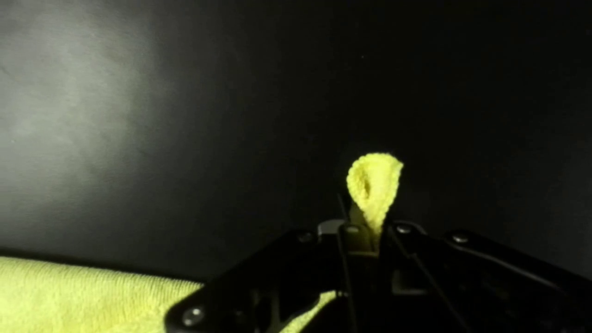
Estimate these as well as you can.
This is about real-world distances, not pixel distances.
[INFO] point-to-point distance point x=188, y=284–point x=243, y=148: 3 in
[INFO] point-to-point distance point x=242, y=41–point x=47, y=187: 5 in
[INFO] point-to-point distance point x=489, y=155–point x=334, y=55: 4 in
[INFO] sensor-to-point x=243, y=148 distance: 7 in
